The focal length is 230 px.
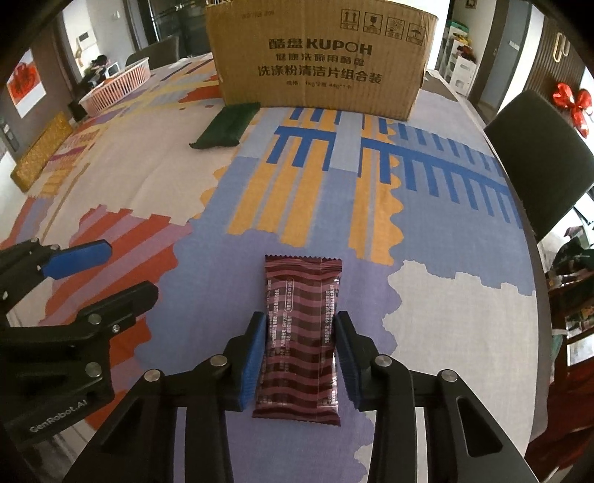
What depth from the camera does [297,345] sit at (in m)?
0.11

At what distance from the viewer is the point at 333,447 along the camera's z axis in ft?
0.31

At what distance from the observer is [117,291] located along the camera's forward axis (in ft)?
0.45

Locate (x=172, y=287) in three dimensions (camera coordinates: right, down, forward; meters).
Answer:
(-0.089, 0.021, 0.139)

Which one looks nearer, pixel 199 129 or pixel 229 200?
pixel 229 200

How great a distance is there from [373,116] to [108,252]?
0.30 meters

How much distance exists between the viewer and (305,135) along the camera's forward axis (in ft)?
0.68

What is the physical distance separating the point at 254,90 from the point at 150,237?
19.9cm

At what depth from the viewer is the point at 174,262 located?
14.8 centimetres

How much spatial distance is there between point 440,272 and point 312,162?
0.14 meters

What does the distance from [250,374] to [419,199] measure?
6.92 inches

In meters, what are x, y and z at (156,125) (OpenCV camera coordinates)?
(-0.211, -0.190, 0.245)

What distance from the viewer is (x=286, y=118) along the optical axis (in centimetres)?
22.4

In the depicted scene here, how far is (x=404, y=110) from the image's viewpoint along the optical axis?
0.21m

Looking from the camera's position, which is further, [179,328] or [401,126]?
[401,126]

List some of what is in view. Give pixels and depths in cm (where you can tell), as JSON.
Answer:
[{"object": "maroon striped snack packet", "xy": [300, 334], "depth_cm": 11.4}, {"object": "yellow patterned packet", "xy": [40, 152]}]

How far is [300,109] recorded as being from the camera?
9.18 inches

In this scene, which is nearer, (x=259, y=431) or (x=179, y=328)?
(x=259, y=431)
